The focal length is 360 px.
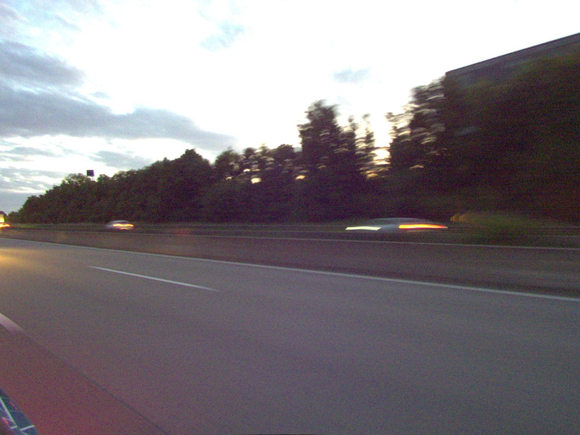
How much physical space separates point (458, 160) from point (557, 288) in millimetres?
29037

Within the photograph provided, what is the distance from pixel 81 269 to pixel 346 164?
36.3m

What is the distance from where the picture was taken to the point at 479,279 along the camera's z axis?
8.07 meters

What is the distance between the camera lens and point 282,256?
12.0m

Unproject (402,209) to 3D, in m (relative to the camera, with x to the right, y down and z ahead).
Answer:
(10.80, -0.73, 35.05)

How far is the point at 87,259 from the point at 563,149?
31.4 m

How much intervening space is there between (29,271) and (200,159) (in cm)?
5283

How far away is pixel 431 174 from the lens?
36124 millimetres

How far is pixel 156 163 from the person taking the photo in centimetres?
7737

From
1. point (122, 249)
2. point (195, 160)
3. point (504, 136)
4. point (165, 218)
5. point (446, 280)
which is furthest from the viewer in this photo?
point (165, 218)

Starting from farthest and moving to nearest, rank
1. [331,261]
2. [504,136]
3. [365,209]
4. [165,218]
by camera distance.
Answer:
[165,218]
[365,209]
[504,136]
[331,261]

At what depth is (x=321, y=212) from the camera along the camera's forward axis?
4185cm

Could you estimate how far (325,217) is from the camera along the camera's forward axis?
4172 cm

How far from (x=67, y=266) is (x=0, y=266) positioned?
2.63 meters

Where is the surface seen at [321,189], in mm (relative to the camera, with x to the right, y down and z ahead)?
(3649, -3153, 42470)

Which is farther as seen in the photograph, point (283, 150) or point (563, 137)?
point (283, 150)

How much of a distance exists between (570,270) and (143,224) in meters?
69.1

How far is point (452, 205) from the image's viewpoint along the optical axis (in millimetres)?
32849

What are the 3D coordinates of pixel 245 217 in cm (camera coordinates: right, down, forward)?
(-616, 4, 4941)

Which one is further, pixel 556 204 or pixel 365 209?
pixel 365 209

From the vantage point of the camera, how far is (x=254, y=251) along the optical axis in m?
12.9

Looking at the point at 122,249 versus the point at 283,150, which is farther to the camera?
the point at 283,150

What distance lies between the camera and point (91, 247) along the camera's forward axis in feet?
72.9
